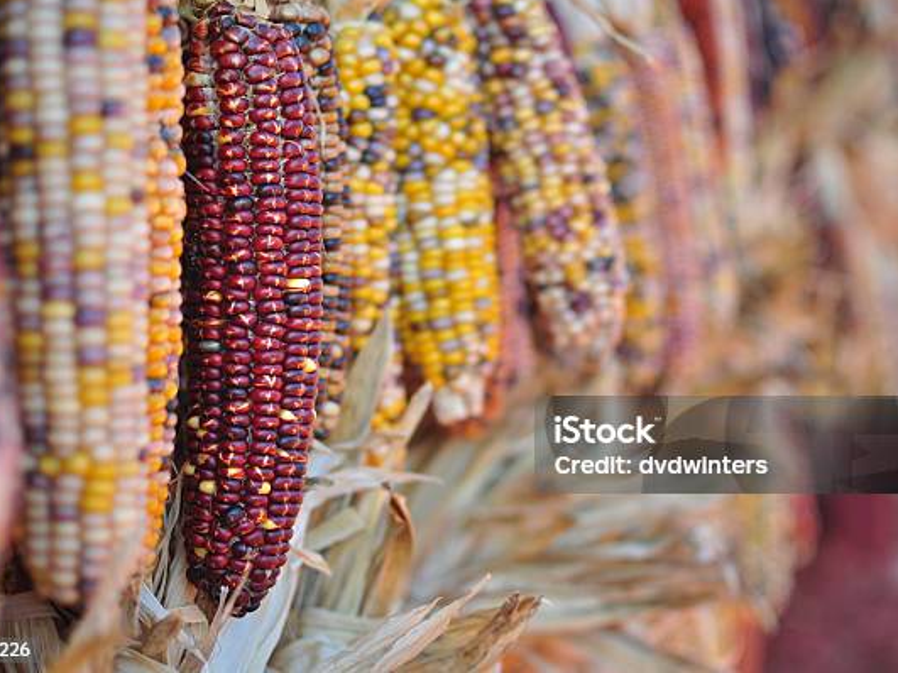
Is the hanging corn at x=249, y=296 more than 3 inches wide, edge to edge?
no

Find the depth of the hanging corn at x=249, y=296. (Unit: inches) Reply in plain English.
I'd estimate 19 inches.

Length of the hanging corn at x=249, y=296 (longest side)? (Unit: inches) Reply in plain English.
I make the hanging corn at x=249, y=296 about 7 inches.

